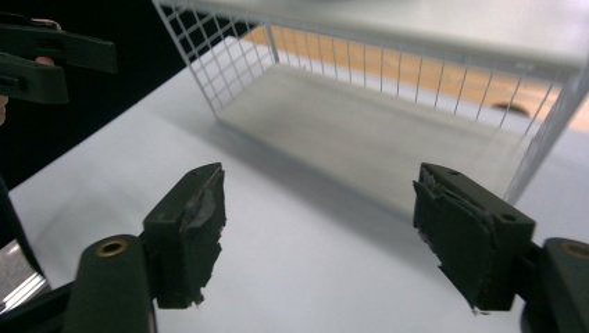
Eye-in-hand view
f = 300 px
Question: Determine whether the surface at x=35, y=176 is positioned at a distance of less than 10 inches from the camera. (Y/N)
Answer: N.

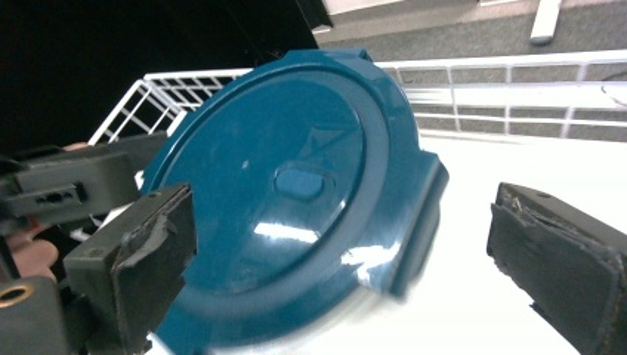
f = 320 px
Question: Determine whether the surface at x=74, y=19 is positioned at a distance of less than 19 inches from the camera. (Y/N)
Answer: N.

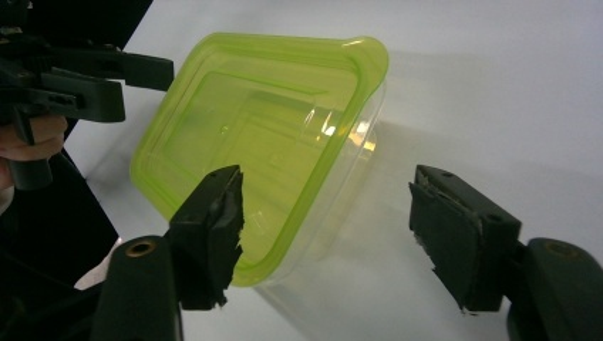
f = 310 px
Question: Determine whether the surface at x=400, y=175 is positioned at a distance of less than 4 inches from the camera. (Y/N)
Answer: N.

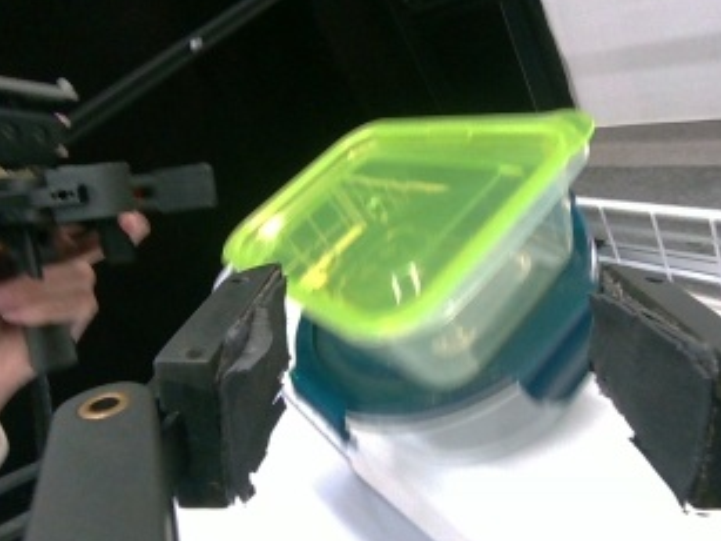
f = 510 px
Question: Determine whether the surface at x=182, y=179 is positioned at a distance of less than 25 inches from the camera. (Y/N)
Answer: Y.

